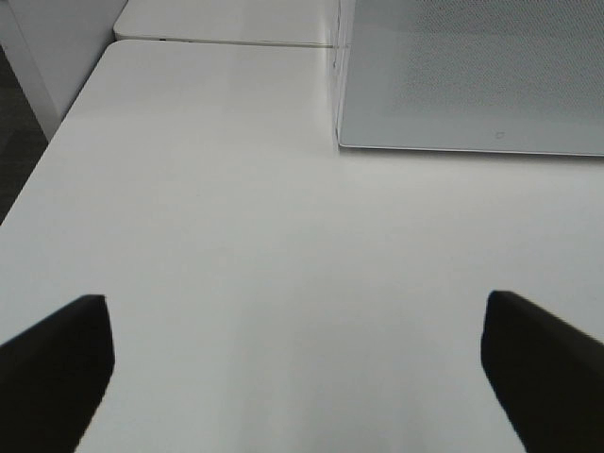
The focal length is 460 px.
Is the separation between pixel (303, 236) and the camera under 85 cm?
[A] No
[B] Yes
B
How far is pixel (89, 34) from pixel (339, 279)?
[A] 105.2 cm
[B] 50.7 cm
B
Does the gap between the lens and pixel (393, 436) exceed 60 cm?
[A] Yes
[B] No
B
From this vantage point, how far off is pixel (246, 352)?
[A] 37.6 cm
[B] 18.5 cm
[C] 26.4 cm
A
What's the range from the camera to pixel (222, 106)?
[A] 60.5 cm
[B] 38.1 cm
[C] 24.0 cm
A
